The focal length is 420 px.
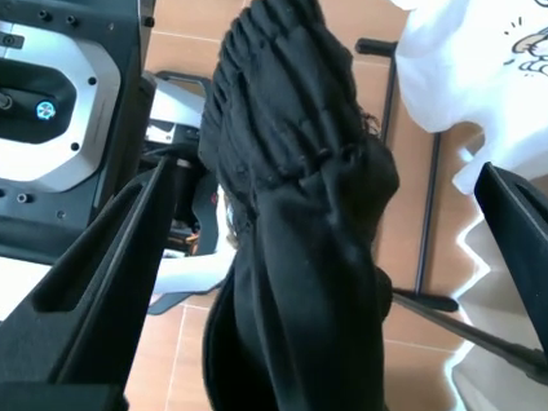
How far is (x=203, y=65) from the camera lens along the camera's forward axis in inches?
49.32

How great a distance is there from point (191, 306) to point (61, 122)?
3.227 feet

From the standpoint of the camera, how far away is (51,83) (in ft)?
1.274

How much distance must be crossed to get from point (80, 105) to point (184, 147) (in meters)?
0.656

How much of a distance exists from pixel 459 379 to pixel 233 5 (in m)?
1.294

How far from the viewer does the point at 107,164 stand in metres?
0.399

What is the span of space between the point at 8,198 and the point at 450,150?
1.119 metres

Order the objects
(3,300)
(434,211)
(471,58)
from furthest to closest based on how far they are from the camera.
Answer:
1. (434,211)
2. (471,58)
3. (3,300)

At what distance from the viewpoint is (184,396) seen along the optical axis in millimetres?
1308

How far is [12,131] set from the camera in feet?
1.272

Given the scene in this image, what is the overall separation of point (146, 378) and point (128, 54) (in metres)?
1.180

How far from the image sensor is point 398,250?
3.914 feet

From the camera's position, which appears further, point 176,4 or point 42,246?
point 176,4

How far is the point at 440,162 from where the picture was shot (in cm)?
119.6

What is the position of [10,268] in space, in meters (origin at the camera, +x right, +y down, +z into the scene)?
(-0.214, 0.051, 0.348)

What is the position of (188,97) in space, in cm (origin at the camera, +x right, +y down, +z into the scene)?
(-21.1, -26.4, 102.8)

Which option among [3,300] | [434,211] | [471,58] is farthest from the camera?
[434,211]

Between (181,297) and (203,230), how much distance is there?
175 mm

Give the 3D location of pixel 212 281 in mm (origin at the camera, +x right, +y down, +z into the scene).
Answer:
(-144, 176, 984)

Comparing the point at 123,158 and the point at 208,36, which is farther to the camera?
the point at 208,36

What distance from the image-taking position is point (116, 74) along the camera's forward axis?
393 millimetres

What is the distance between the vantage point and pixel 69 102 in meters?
0.387

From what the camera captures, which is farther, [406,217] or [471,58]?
[406,217]
